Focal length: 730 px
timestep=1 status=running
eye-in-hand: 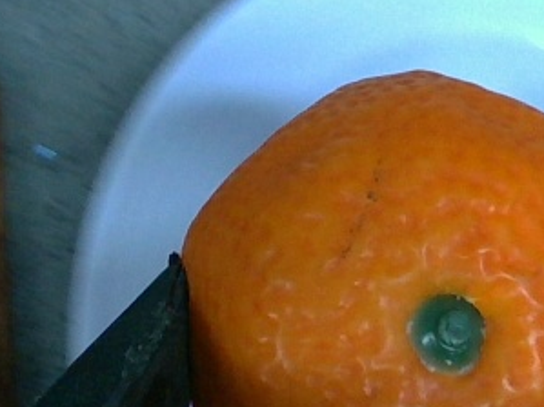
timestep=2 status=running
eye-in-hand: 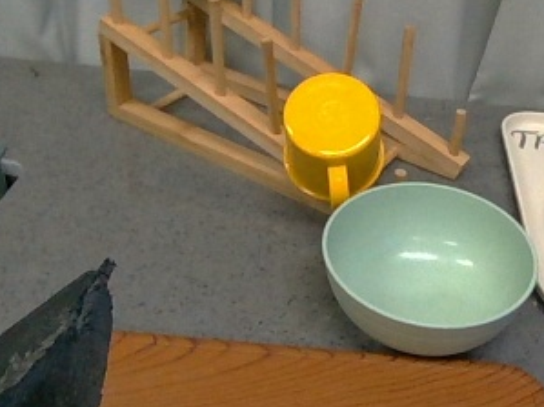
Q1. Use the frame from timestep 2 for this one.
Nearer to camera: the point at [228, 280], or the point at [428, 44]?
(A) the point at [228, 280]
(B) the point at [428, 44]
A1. A

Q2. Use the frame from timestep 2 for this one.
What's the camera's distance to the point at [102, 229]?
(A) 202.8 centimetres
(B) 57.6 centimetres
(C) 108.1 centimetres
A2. B

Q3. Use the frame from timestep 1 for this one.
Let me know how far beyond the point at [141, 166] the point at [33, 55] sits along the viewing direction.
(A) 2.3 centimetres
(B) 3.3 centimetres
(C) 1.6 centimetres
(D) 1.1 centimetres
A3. B

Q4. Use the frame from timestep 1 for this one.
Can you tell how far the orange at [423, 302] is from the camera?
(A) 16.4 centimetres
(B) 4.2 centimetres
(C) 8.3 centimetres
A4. C

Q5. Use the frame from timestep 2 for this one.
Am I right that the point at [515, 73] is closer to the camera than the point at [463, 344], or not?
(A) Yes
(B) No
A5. B

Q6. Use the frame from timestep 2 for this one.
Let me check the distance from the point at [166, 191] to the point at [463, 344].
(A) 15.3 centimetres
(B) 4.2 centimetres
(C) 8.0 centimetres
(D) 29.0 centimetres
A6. D

